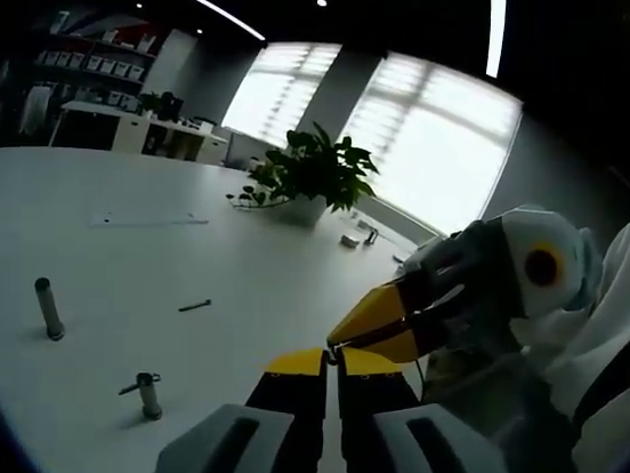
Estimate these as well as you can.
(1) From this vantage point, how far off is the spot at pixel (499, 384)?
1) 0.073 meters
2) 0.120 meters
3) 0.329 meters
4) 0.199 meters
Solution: 4)
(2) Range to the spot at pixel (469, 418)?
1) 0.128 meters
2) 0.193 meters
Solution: 2)
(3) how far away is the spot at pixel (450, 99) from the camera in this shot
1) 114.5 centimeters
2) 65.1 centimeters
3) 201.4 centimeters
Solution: 3)
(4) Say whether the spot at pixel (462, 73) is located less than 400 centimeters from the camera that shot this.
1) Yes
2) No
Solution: 1)
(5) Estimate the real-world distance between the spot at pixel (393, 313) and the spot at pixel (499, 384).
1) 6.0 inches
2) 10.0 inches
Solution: 2)
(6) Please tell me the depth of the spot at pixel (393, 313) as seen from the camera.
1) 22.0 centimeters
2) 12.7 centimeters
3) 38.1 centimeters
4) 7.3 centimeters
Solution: 2)
